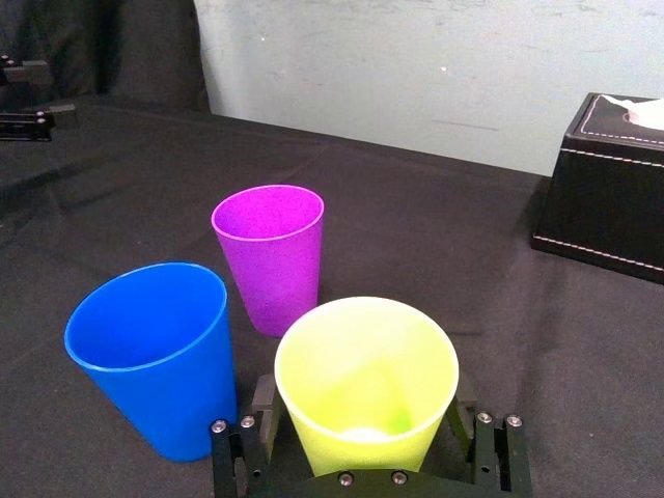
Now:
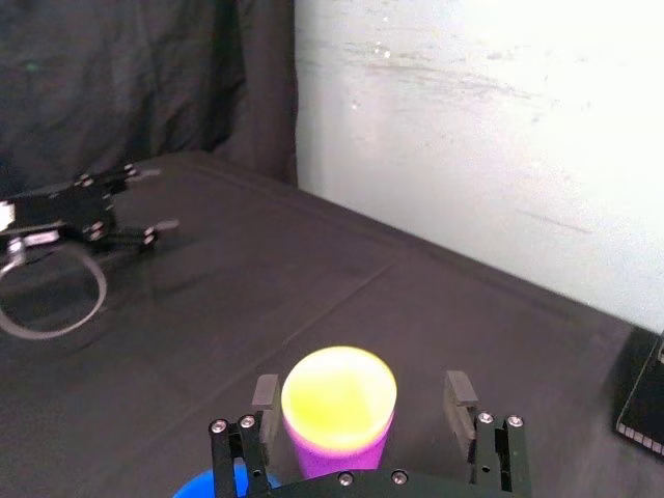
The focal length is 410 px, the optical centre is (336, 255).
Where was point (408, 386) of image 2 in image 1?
[342, 242]
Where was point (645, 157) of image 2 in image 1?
[537, 44]
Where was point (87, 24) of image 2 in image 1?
out of view
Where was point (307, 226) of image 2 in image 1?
[226, 139]
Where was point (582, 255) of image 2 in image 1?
[494, 153]
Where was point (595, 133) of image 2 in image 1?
[492, 27]
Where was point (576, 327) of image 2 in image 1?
[492, 182]
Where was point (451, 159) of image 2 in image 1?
[365, 78]
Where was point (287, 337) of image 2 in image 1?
hidden
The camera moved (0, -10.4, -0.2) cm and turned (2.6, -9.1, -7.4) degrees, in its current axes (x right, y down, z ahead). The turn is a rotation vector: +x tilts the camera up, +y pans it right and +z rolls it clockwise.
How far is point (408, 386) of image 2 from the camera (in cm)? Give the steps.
Same point in image 1: (342, 242)
Lens distortion: small
Without the rotation = (342, 242) rotated by (-2.6, 9.1, 7.4) degrees = (408, 266)
Disparity in y = 266 - 386 = -120 px
Pixels from centre = 266 - 255 = 11 px
Depth = (focal length * move down - pixels from centre * move ahead) / disparity = (410 * (-10.4) - 11 * (-0.2)) / (-120) = (-4264 - (-2.2)) / (-120) = -4261.8 / (-120) = 35.5 cm
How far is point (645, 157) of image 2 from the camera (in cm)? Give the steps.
Same point in image 1: (537, 44)
Lens distortion: small
Without the rotation = (537, 44) rotated by (-2.6, 9.1, 7.4) degrees = (647, 81)
Disparity in y = 81 - 157 = -76 px
Pixels from centre = 81 - 255 = -174 px
Depth = (focal length * move down - pixels from centre * move ahead) / disparity = (410 * (-10.4) - (-174) * (-0.2)) / (-76) = (-4264 - 34.8) / (-76) = -4298.8 / (-76) = 56.6 cm
